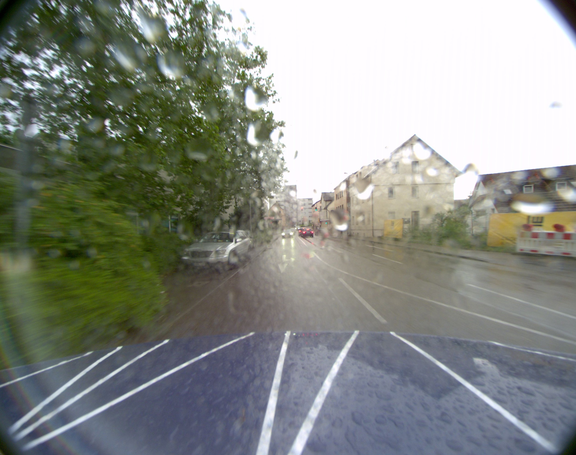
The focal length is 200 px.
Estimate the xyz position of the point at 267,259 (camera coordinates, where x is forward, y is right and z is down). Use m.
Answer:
(11.89, -1.25, 1.72)

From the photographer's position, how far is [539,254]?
8371mm

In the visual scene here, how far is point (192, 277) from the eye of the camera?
7.74 meters

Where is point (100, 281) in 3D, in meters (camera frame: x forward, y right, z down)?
(2.93, -2.74, 0.75)

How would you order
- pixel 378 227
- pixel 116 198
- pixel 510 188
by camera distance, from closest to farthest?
pixel 116 198
pixel 378 227
pixel 510 188

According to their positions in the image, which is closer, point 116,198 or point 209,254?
point 116,198

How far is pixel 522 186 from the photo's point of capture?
26.1m

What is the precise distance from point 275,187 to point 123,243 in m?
10.4

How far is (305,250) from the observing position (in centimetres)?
1547

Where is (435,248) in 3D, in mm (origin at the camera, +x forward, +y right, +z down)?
(13813, 9989, 1244)

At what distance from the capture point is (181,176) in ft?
20.8

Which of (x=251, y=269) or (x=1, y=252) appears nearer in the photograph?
(x=1, y=252)

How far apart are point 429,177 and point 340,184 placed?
16786 mm

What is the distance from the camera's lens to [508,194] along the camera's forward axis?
26814 millimetres

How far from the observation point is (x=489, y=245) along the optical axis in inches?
426

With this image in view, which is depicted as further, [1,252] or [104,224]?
[104,224]

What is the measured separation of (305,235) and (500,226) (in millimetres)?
23621

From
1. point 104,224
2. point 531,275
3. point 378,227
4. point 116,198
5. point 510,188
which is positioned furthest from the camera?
point 510,188

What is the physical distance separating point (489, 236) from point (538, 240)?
256cm

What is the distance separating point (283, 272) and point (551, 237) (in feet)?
35.5

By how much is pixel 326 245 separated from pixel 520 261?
11.8m

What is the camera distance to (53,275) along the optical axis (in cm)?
277

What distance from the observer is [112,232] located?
126 inches
